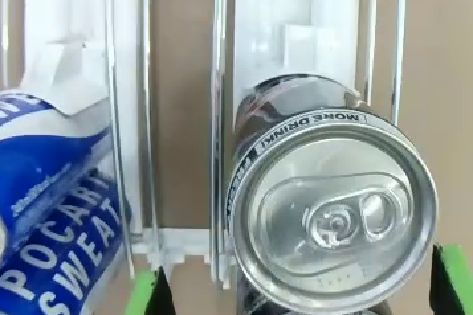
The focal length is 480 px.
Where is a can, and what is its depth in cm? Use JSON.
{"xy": [333, 199], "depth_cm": 11.8}
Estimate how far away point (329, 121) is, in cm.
11.8
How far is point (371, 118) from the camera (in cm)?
12.0
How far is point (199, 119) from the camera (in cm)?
25.7
